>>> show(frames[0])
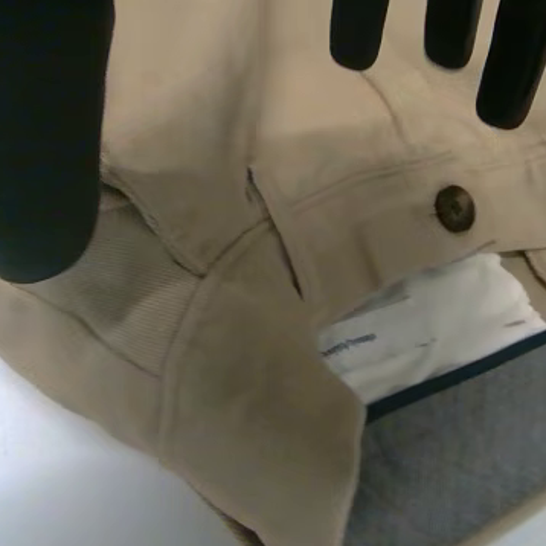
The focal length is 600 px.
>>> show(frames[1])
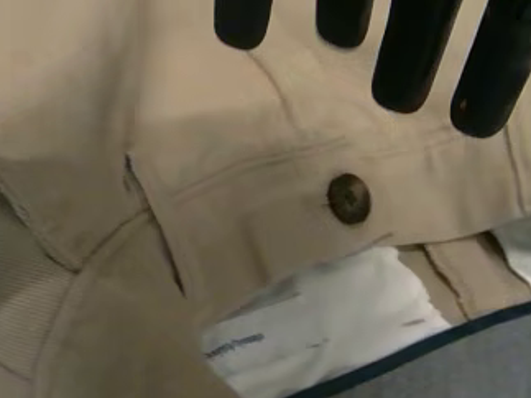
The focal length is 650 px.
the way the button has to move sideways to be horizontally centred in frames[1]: left.
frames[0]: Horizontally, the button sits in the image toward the right.
